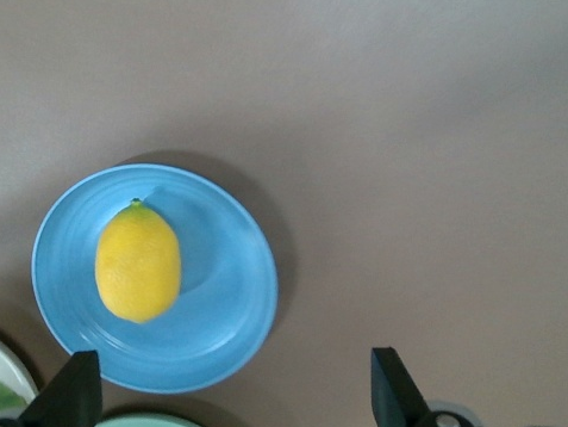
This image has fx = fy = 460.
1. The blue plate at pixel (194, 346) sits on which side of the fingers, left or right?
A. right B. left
B
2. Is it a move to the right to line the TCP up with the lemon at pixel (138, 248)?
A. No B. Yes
A
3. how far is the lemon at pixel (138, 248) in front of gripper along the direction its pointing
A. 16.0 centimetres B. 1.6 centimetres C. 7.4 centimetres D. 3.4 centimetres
A
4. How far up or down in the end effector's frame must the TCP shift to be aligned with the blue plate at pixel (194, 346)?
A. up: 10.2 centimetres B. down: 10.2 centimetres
B
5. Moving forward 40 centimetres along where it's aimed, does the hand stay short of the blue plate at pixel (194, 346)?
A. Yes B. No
B
